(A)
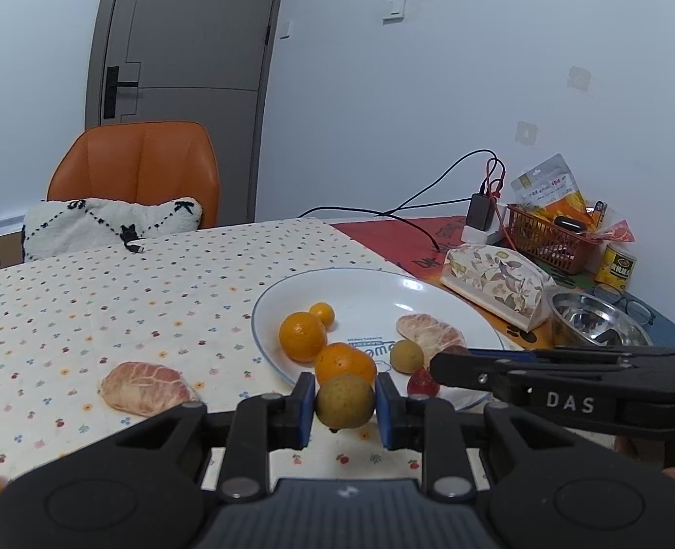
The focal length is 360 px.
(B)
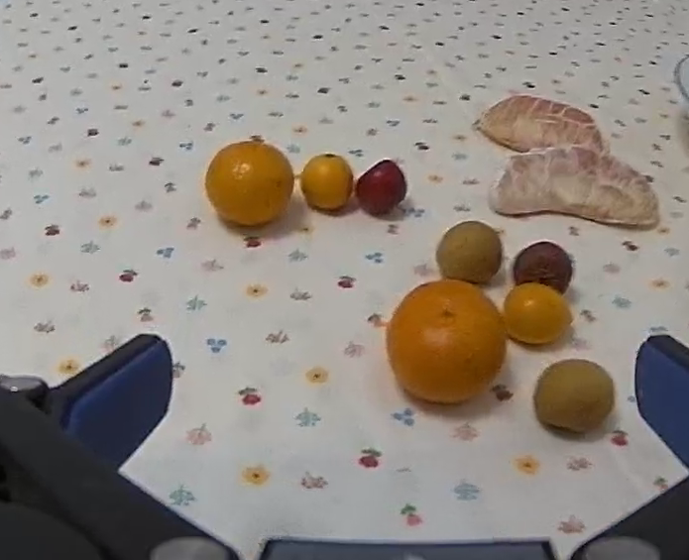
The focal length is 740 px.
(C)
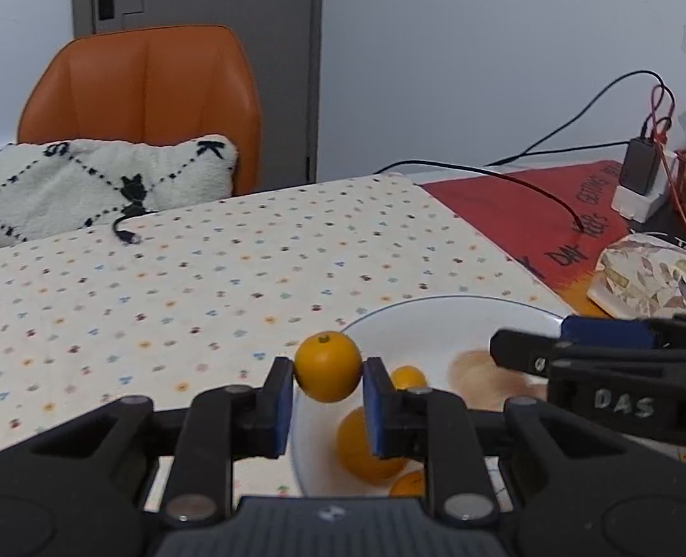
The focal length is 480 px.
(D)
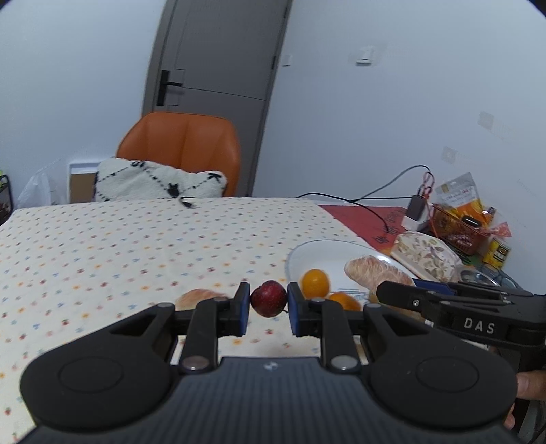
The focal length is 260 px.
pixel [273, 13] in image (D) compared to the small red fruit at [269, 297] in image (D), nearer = small red fruit at [269, 297] in image (D)
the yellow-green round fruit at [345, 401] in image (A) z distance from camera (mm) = 129
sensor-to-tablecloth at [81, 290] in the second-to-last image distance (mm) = 344
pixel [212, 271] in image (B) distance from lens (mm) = 304
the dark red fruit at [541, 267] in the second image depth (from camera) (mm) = 292
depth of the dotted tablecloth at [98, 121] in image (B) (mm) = 386
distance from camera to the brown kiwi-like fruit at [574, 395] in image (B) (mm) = 242
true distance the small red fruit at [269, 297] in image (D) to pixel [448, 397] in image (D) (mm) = 105
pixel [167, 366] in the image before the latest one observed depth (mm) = 287
